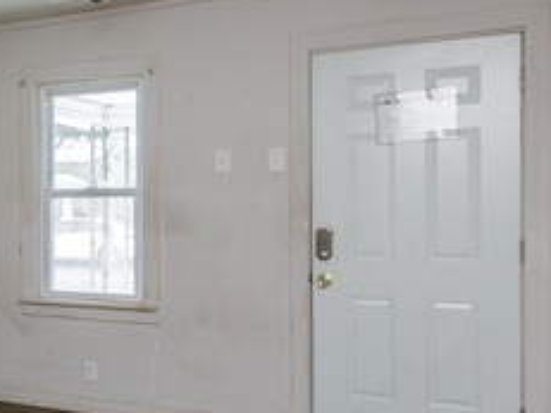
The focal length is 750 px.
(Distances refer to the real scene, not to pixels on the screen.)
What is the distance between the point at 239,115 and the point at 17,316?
189cm

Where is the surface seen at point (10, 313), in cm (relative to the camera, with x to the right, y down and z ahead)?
(-168, 69, 455)

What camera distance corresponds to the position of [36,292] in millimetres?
4521

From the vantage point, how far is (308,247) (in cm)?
410

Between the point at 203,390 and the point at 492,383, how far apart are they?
1451 millimetres

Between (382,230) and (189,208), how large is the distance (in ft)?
3.42

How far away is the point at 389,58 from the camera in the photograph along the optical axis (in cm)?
399

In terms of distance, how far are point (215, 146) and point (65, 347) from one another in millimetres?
1545

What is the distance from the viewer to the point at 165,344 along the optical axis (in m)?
4.30

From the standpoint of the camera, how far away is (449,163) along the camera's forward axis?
392cm

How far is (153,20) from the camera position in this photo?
4304mm

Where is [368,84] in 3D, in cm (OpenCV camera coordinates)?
(44, -62, 401)

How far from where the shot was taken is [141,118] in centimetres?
433

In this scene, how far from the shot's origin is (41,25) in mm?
4466

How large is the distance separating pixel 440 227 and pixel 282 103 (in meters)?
1.00

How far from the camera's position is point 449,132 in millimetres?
3916

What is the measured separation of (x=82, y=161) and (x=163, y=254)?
806 millimetres

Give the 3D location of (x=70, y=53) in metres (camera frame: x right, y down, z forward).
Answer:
(-1.25, -0.94, 4.44)
